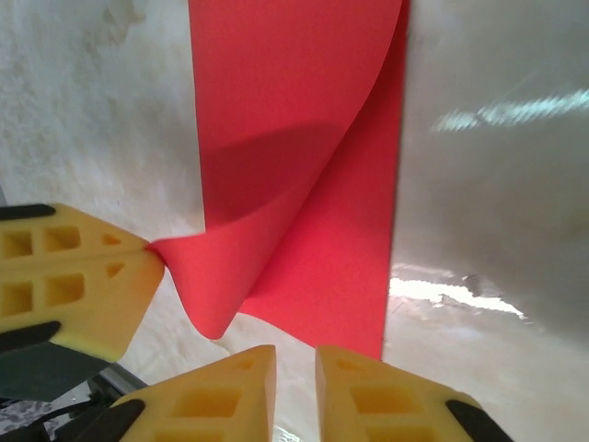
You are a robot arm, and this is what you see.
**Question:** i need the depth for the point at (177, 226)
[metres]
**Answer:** The camera is 0.208 metres from the point at (177, 226).

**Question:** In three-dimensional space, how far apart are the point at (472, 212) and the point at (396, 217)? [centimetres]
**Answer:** Roughly 2.3 centimetres.

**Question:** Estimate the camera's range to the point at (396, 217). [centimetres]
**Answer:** Depth: 11.3 centimetres.

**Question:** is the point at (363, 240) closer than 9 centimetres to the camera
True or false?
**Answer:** False

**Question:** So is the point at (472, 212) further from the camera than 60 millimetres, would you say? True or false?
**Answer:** True

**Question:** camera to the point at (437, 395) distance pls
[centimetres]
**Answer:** 6.5 centimetres or so.

